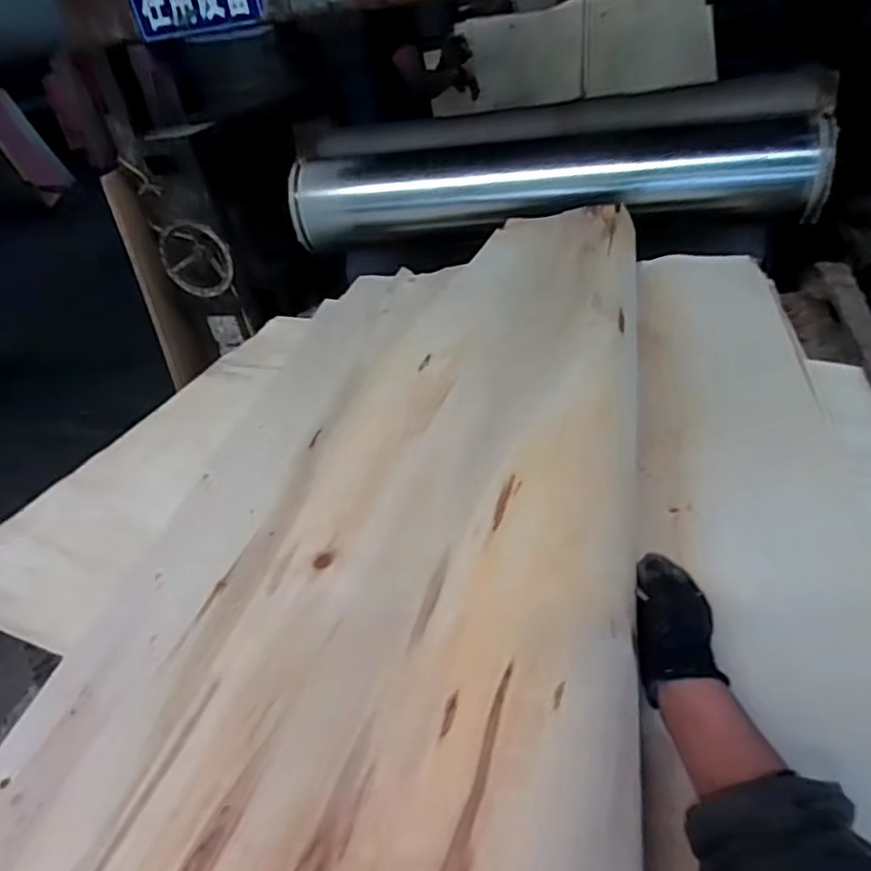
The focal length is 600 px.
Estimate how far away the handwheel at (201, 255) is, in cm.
128.7
